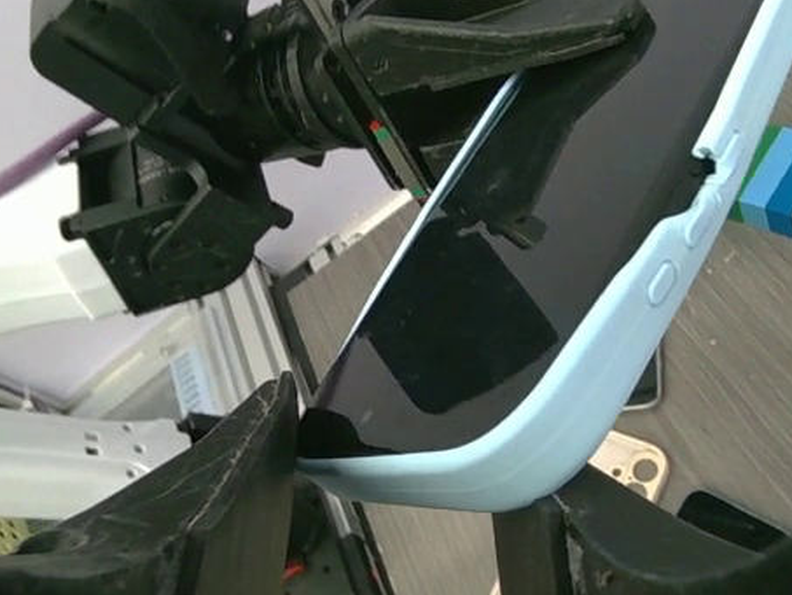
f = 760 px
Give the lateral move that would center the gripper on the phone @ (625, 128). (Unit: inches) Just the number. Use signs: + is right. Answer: 1.7
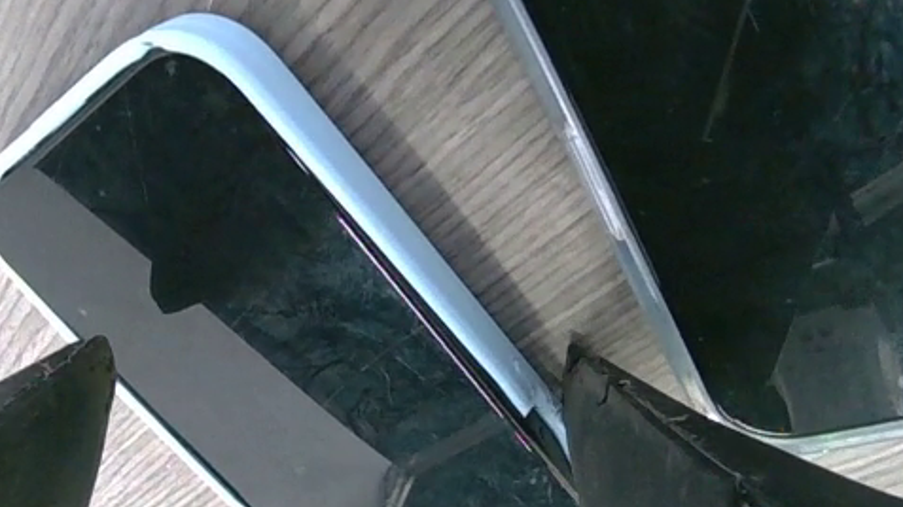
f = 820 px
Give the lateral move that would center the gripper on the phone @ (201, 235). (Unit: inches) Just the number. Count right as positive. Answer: -0.9
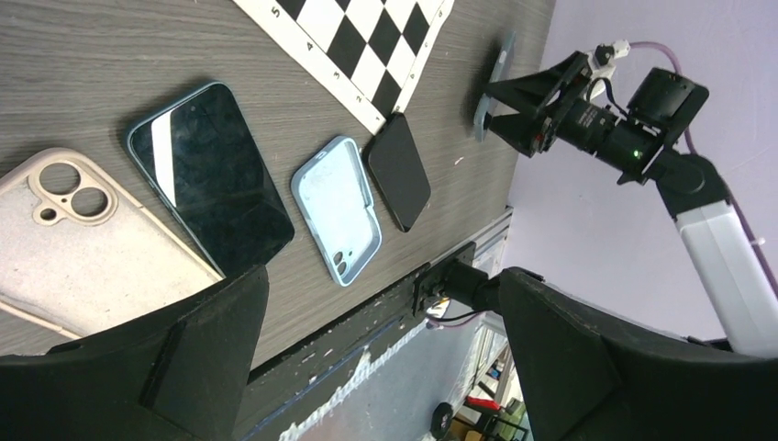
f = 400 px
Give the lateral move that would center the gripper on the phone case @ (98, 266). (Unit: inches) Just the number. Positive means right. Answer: -6.3
